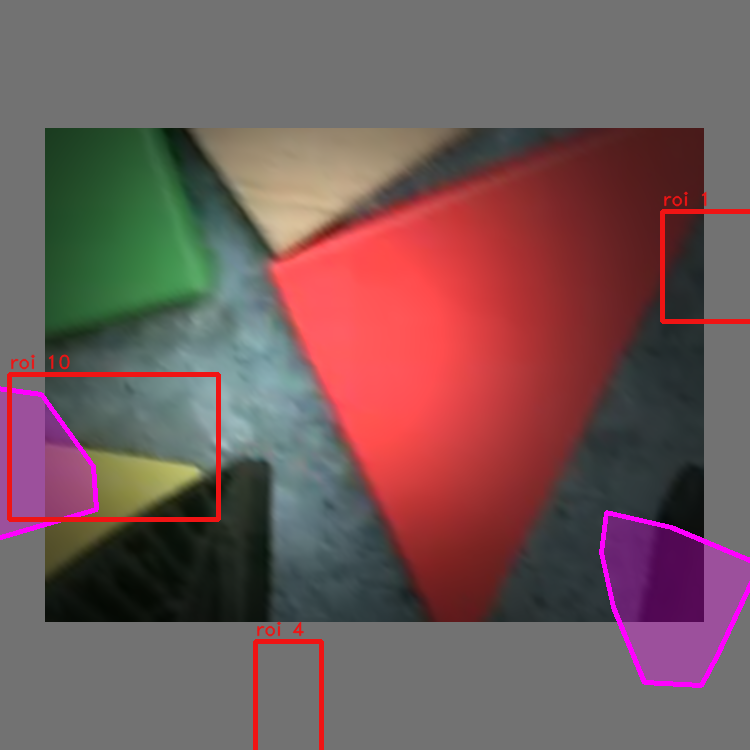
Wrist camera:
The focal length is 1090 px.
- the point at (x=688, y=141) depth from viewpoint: 135 mm
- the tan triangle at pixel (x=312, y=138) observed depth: 140 mm
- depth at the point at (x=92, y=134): 137 mm
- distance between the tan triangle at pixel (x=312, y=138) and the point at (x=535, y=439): 51 mm
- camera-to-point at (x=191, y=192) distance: 148 mm
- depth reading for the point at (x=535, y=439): 151 mm
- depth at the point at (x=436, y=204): 140 mm
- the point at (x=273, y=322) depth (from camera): 154 mm
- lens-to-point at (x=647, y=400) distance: 155 mm
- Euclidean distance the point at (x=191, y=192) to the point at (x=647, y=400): 70 mm
